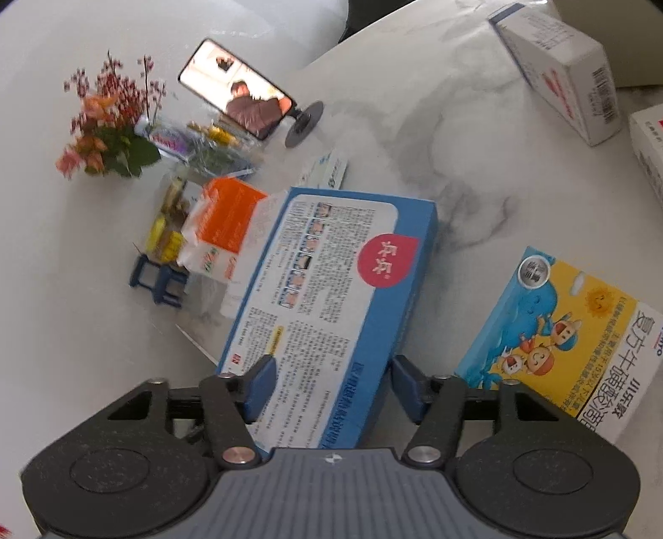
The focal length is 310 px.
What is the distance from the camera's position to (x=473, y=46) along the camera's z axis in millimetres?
216

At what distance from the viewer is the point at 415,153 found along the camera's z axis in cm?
22.7

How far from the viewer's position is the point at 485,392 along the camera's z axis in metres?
0.08

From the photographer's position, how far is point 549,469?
0.04 metres

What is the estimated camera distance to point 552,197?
134 millimetres

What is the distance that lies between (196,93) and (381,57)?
9.79 inches

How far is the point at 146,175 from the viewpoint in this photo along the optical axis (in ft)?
1.81

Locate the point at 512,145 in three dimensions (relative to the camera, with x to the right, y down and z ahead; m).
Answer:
(0.111, -0.078, 0.162)

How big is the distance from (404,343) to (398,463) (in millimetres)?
126

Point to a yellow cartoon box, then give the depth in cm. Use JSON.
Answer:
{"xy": [570, 347], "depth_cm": 9.2}

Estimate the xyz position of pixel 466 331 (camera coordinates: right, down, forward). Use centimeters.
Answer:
(6.9, 3.1, 15.1)

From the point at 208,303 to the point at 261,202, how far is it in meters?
0.20

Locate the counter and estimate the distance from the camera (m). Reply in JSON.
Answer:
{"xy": [456, 165], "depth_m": 0.192}

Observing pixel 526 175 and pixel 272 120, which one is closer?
pixel 526 175

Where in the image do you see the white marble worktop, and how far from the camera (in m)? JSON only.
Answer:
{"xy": [456, 144], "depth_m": 0.198}

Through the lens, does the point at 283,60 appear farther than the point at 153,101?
Yes

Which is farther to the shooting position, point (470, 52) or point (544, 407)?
point (470, 52)

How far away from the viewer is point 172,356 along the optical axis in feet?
2.02

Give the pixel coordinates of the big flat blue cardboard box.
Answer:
(329,292)

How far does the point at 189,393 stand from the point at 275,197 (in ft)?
0.85

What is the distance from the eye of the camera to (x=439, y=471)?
49 millimetres
